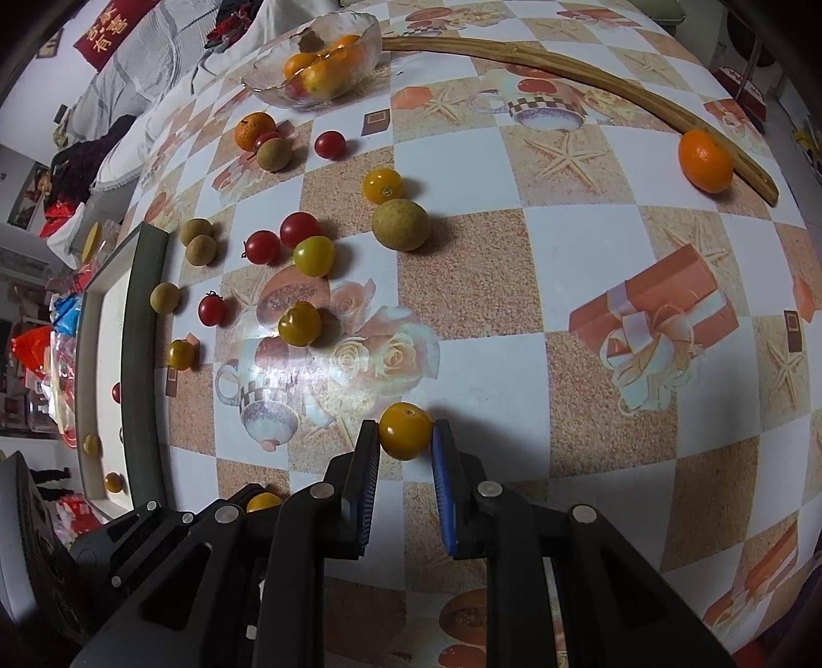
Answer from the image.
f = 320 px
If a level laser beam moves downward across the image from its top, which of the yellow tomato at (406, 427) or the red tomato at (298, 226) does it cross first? The red tomato.
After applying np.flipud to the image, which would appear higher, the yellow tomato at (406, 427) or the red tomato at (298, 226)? The yellow tomato.
